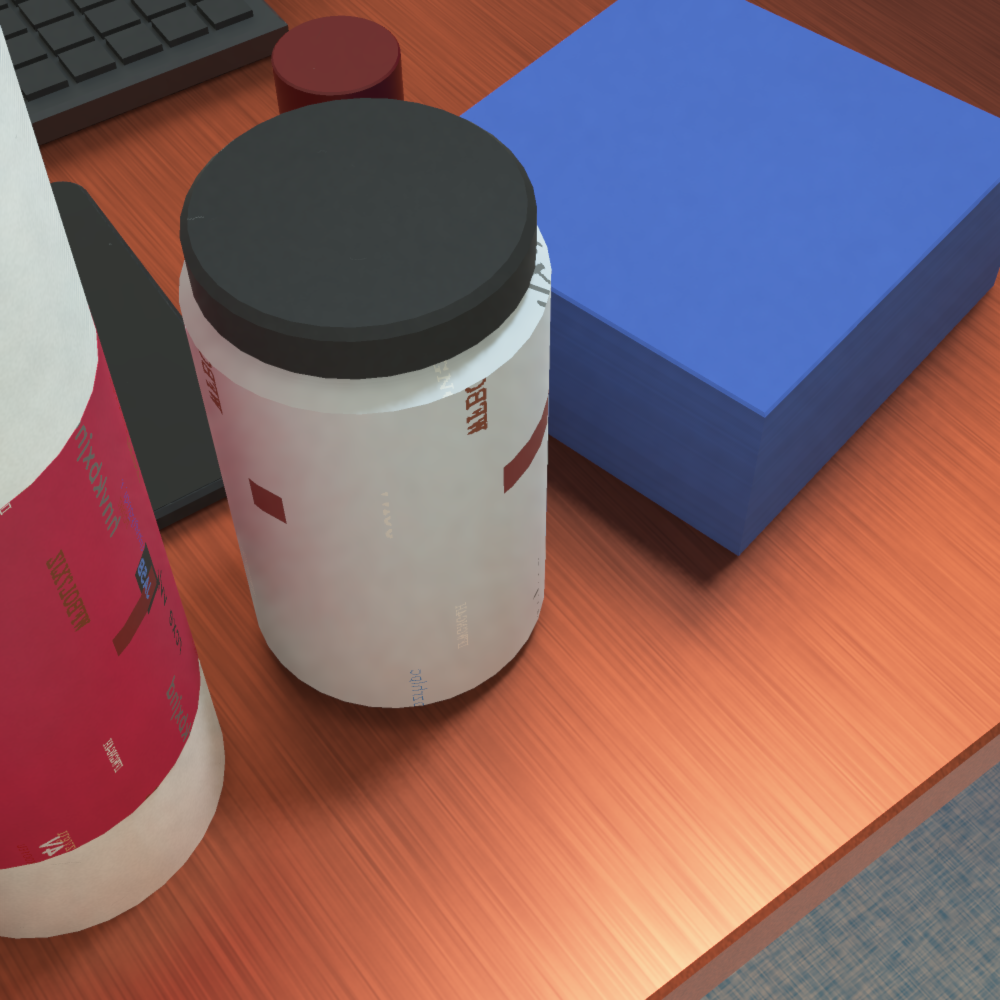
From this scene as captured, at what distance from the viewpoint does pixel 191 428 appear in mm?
468

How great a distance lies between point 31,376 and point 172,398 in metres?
0.221

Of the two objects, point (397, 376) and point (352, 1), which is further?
point (352, 1)

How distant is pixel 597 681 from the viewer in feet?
1.382

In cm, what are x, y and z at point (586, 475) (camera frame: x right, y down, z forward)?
(2.6, -0.7, 46.6)

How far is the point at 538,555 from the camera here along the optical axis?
0.402 metres

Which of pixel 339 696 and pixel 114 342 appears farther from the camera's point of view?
pixel 114 342

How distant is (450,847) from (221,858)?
5.8 cm

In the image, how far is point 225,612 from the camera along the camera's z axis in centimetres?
43.7

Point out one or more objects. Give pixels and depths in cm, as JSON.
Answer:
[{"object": "box", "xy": [740, 244], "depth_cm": 43.6}]

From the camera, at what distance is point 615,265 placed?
16.98 inches

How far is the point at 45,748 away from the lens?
316 mm

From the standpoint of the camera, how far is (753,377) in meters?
0.405

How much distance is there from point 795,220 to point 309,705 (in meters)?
0.195

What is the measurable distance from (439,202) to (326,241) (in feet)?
0.085

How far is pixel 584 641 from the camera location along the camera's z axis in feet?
1.408

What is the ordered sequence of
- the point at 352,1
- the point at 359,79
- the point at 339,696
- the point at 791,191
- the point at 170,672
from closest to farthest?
the point at 170,672, the point at 339,696, the point at 791,191, the point at 359,79, the point at 352,1

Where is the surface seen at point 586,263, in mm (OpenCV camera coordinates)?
(24, -67, 432)
